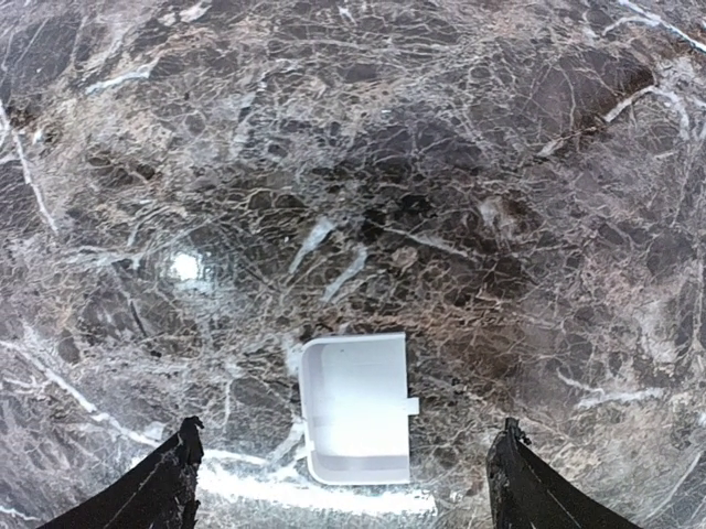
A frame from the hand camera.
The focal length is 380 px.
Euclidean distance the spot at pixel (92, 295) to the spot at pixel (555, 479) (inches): 7.1
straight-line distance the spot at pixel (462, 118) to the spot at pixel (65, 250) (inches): 7.3
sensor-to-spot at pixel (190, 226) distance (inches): 5.5
